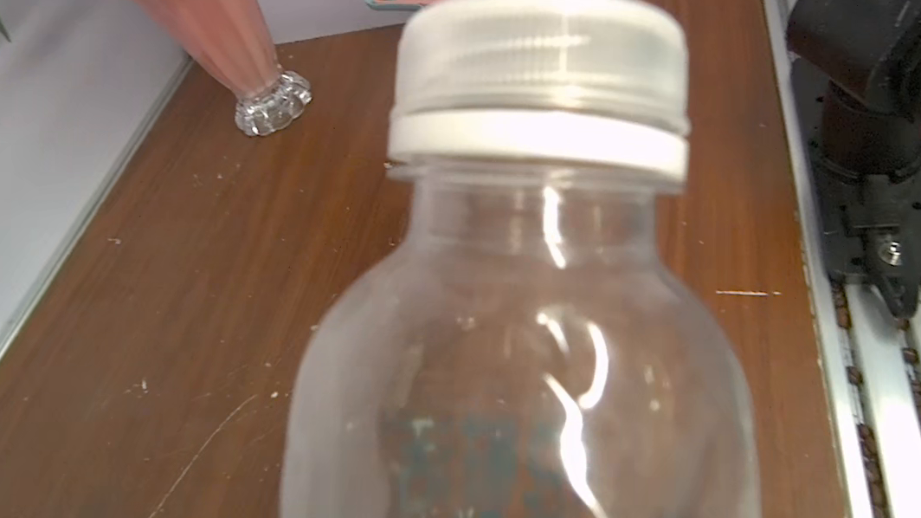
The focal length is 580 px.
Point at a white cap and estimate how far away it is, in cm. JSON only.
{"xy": [532, 73], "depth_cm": 6.1}
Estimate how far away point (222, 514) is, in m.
0.40
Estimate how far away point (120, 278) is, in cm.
57.9
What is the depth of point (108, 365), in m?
0.52
